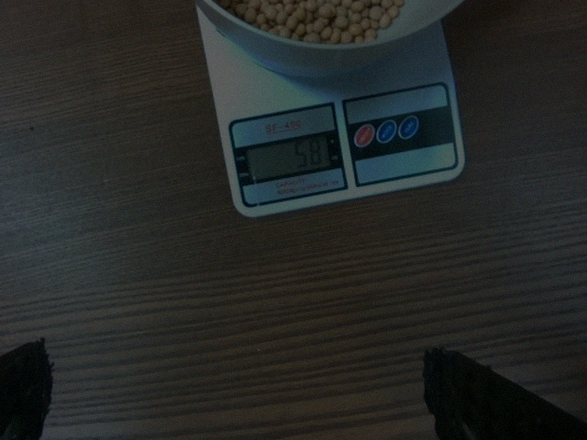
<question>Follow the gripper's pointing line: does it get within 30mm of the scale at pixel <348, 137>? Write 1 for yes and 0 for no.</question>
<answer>0</answer>
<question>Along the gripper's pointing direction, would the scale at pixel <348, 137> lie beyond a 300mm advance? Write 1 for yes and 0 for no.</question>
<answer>0</answer>
